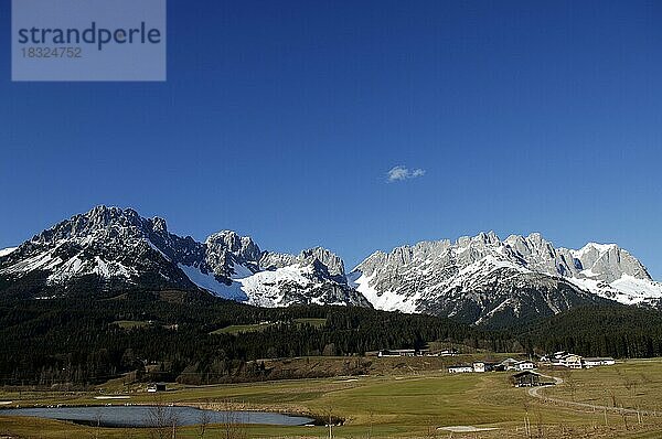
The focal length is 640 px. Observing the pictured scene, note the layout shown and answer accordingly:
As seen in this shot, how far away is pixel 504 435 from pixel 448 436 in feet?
16.9

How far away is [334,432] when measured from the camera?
6875cm

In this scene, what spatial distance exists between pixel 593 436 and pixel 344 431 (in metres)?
27.3

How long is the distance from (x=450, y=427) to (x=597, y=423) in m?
14.8

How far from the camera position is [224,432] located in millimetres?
69500

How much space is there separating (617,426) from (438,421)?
22.2m

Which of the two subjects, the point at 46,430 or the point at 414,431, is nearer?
the point at 414,431

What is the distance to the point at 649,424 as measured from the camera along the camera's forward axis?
193 ft

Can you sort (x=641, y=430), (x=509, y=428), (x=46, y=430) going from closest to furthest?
(x=641, y=430) → (x=509, y=428) → (x=46, y=430)

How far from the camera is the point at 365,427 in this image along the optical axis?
244 ft

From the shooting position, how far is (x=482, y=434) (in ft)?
197

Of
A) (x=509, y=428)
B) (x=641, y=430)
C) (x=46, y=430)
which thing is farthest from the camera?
(x=46, y=430)

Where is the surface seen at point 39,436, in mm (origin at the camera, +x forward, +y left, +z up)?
(71688, 32602, -24221)

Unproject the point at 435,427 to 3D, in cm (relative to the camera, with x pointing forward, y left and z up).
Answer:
(6938, -1127, -2249)

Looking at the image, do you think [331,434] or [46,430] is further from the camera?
[46,430]

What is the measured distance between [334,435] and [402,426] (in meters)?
10.1

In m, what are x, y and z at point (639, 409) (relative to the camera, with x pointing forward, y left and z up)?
(75.12, -36.10, -22.28)

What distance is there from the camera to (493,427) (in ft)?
220

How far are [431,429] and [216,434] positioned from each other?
23035mm

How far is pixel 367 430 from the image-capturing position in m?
69.4

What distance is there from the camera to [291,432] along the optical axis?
232 ft

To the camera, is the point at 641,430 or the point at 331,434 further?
the point at 331,434

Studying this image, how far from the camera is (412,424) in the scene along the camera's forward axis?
74.6 meters
